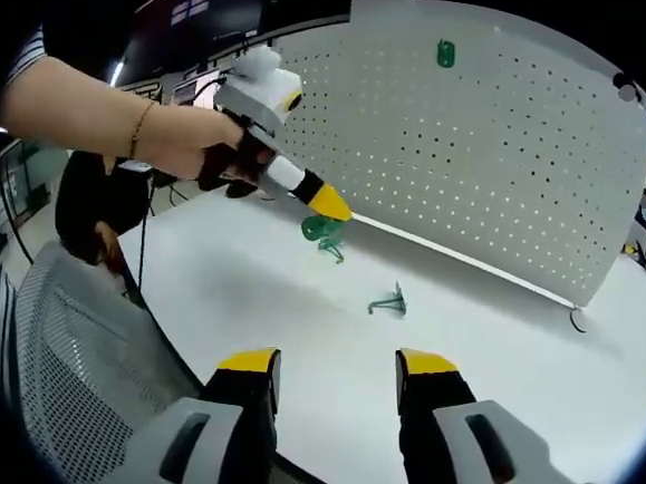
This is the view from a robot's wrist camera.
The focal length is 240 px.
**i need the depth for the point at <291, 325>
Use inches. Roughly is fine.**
10

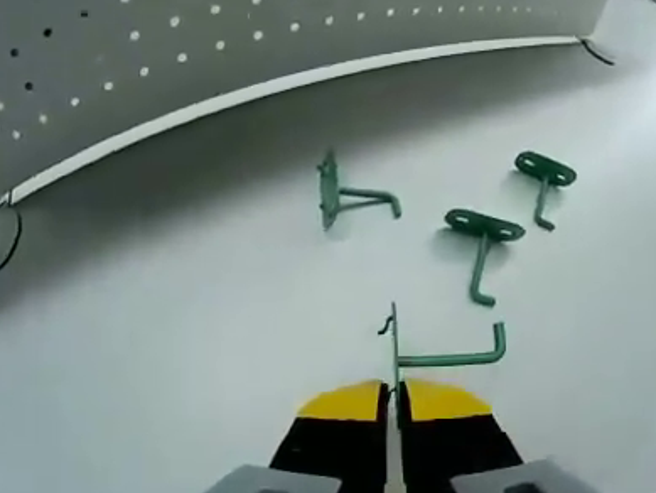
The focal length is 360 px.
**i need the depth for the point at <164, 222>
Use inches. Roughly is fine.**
7

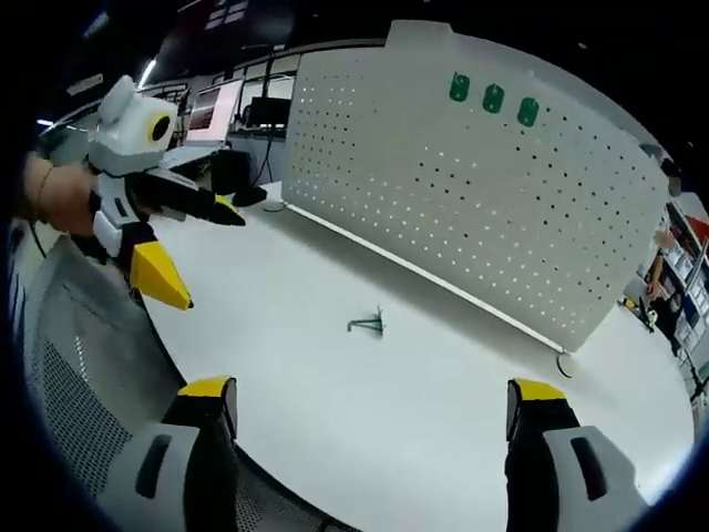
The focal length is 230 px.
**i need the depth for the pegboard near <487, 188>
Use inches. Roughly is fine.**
11

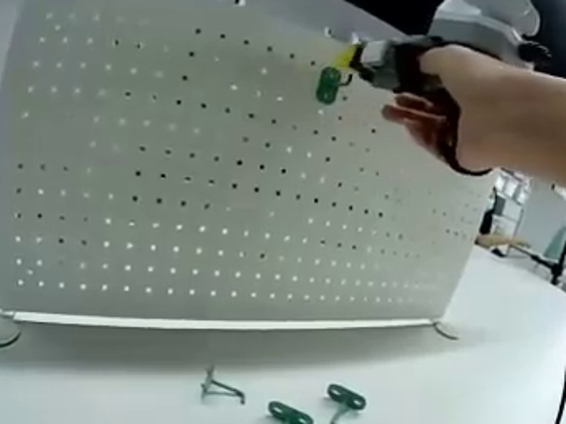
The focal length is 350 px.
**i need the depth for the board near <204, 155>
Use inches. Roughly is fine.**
14

